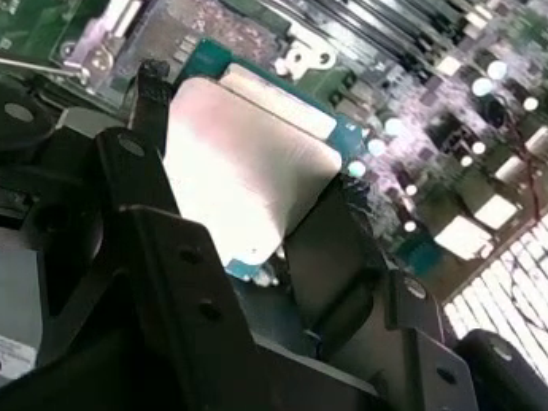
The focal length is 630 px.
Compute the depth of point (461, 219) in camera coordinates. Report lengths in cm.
30.5 cm

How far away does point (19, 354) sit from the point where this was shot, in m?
0.209 m

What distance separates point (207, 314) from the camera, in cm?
8.0 cm

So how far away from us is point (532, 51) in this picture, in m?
0.293 m

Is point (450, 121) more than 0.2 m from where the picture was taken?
yes

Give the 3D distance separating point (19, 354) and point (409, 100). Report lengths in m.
0.199 m

